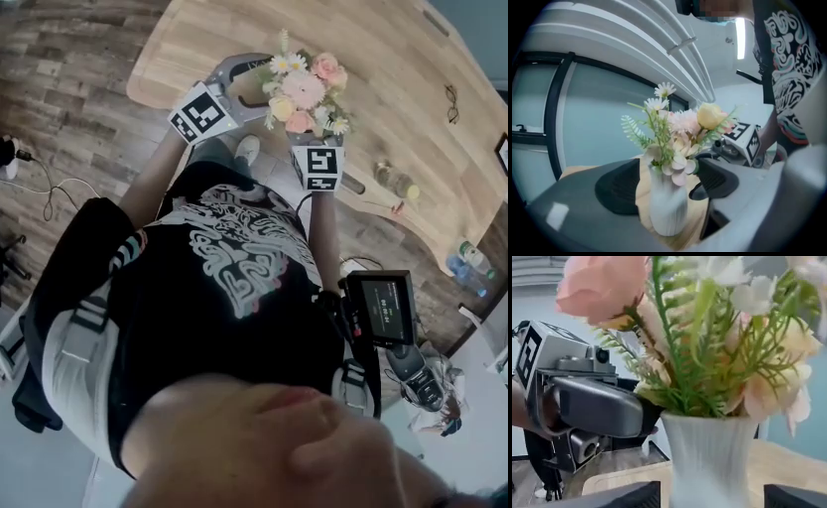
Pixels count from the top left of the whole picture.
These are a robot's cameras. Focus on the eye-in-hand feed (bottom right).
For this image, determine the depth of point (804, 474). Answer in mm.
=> Roughly 295 millimeters
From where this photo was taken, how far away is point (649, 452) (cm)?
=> Roughly 244.1 centimeters
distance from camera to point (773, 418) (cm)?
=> Roughly 90.3 centimeters
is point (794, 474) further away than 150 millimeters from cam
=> Yep
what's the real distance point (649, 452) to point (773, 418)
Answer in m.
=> Roughly 2.130 meters
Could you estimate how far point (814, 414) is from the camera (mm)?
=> Roughly 629 millimeters
